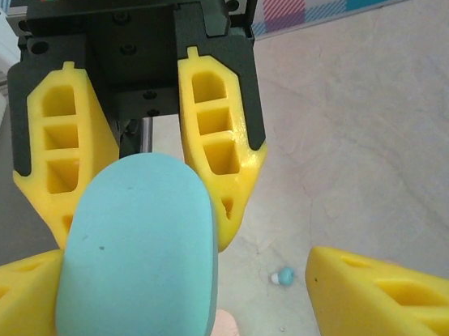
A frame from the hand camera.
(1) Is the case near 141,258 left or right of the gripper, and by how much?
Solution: left: 12 mm
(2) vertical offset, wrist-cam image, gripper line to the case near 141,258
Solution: up: 13 mm
